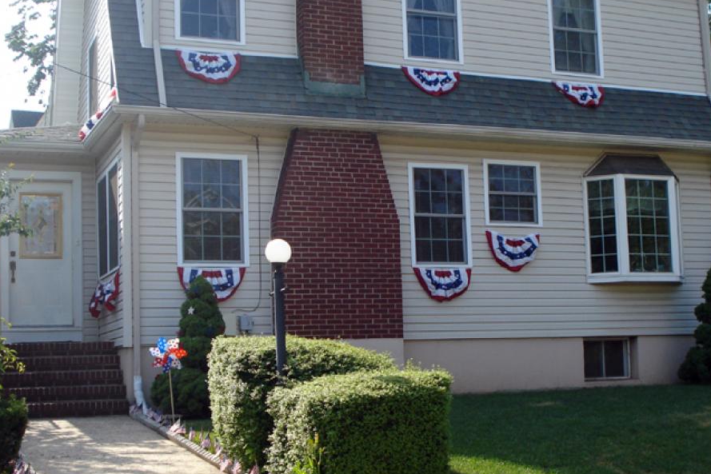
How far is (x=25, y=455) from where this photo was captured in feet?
29.2

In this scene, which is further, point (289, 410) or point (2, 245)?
point (2, 245)

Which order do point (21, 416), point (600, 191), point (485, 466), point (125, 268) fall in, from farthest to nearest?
point (600, 191) → point (125, 268) → point (485, 466) → point (21, 416)

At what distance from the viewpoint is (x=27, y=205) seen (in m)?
13.9

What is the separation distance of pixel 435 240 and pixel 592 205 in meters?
2.62

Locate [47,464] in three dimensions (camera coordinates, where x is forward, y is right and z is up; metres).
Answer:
(8.45, -2.67, -1.98)

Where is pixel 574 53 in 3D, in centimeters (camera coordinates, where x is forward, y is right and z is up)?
(1518, 343, 288)

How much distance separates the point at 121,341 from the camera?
12.4m

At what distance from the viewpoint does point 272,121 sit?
12646mm

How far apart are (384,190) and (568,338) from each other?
3666 mm

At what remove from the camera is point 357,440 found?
21.9 feet

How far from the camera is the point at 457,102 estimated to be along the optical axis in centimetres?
1390

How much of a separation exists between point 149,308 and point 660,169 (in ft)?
25.8

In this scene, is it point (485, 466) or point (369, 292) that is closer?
point (485, 466)

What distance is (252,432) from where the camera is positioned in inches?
308

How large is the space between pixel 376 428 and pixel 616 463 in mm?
2833

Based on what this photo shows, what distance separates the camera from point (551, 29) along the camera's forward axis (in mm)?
15018

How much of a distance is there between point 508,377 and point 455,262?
1.82m

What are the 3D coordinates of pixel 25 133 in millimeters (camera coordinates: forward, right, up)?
(14134, -4730, 1479)

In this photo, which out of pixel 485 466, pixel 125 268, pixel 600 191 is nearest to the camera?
pixel 485 466

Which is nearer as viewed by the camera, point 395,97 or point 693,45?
point 395,97

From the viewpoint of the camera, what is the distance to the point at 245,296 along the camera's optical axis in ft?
41.4

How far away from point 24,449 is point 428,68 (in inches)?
308
